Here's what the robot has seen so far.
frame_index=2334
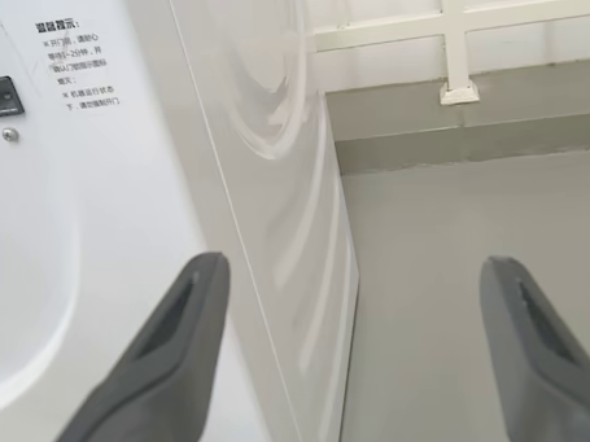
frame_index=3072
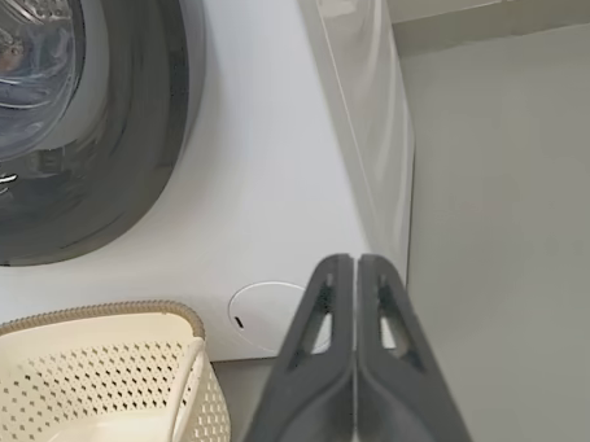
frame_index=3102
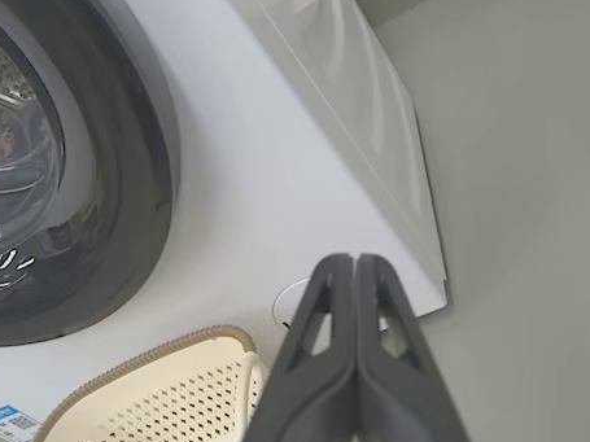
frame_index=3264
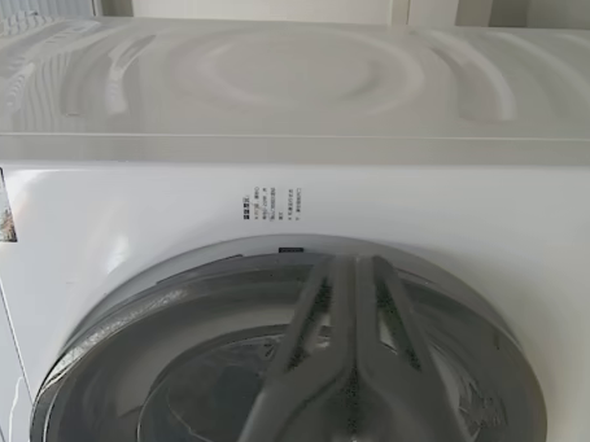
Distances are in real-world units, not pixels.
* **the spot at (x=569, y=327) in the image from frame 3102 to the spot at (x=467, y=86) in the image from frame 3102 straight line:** 17.5in
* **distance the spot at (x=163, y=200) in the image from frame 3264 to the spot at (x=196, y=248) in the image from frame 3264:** 1.9in
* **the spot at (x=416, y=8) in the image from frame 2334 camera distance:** 41.1in
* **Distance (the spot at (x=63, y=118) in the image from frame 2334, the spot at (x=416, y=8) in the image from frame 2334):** 33.4in
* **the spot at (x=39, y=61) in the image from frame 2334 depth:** 12.0in
